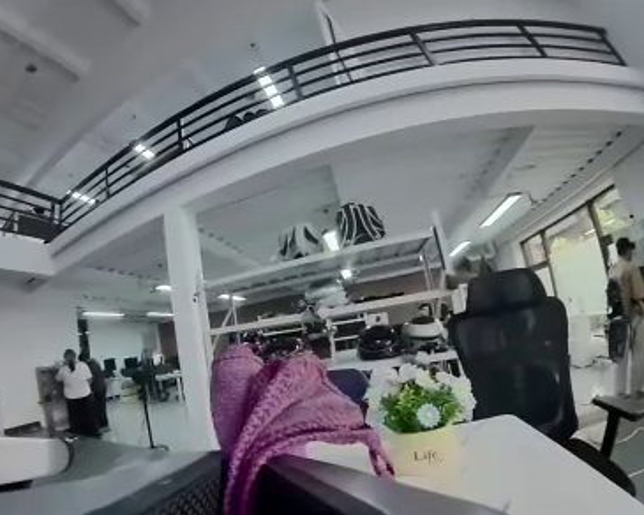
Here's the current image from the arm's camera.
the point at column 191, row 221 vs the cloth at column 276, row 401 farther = point at column 191, row 221
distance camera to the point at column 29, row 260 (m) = 2.3
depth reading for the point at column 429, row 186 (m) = 3.5
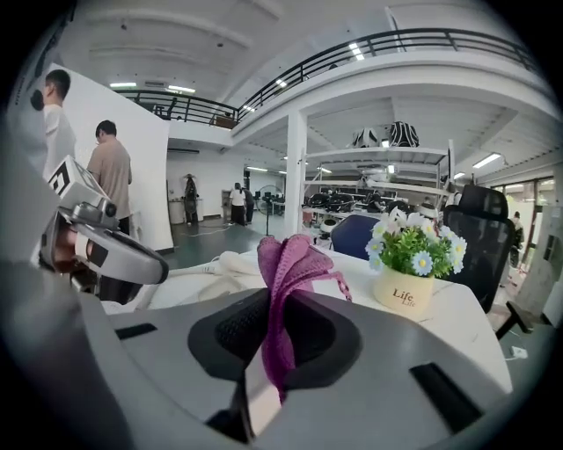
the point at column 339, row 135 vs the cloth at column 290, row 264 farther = point at column 339, row 135
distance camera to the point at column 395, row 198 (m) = 4.4
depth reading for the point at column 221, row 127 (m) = 3.2
